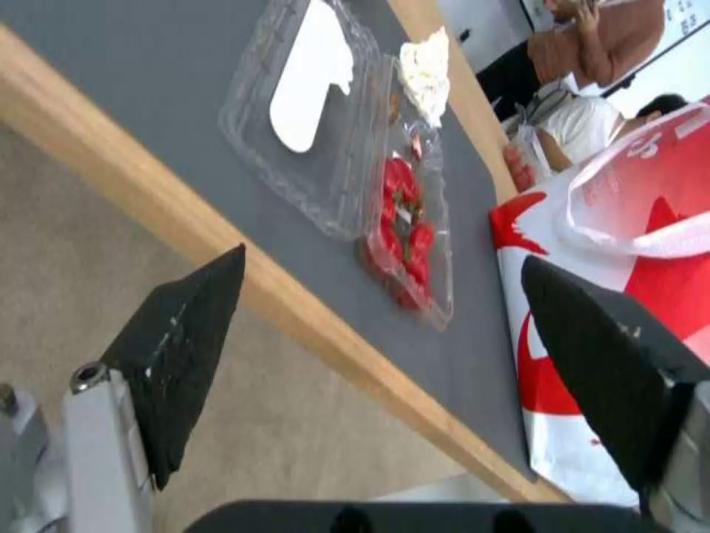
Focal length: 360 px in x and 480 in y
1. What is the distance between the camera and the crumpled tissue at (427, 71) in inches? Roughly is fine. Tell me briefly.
About 17 inches.
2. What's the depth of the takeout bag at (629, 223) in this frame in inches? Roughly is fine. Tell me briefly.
About 14 inches.
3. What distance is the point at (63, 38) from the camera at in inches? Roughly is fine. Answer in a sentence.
Its depth is about 6 inches.
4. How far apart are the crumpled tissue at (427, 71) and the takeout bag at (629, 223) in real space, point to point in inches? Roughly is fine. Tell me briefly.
Roughly 10 inches in a straight line.
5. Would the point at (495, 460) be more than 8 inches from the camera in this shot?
Yes
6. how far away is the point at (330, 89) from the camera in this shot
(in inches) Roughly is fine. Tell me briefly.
12 inches.
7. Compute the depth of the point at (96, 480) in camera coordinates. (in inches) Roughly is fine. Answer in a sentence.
It's about 2 inches away.
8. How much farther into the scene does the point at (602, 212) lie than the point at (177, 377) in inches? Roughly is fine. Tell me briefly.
Approximately 12 inches.
